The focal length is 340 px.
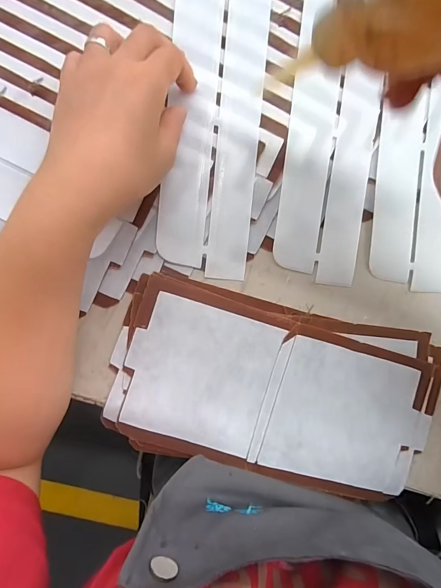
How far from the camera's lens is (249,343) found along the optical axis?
262 mm

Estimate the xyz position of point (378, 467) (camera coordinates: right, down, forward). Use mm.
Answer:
(132, 144, 278)

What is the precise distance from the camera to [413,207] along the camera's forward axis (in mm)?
281

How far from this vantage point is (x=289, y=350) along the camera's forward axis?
10.47 inches

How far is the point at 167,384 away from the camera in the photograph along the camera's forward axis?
0.253 m

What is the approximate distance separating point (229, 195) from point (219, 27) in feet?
0.394

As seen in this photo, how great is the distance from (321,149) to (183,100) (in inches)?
4.31

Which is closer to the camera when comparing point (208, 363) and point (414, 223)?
point (208, 363)

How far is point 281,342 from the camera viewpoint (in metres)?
0.265

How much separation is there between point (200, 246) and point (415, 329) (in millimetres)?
195

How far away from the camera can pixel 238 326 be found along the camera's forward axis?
26.1cm

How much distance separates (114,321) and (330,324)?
0.561 feet

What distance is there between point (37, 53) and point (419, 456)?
431mm

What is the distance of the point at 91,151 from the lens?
0.595 ft

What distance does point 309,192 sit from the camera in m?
0.270

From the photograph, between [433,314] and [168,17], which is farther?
[433,314]

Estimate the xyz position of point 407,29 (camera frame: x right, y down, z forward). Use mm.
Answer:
(72, -102, 138)

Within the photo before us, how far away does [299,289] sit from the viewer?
0.276m

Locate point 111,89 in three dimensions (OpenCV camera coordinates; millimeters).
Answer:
(-59, -110, 189)

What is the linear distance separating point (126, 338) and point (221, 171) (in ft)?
0.473
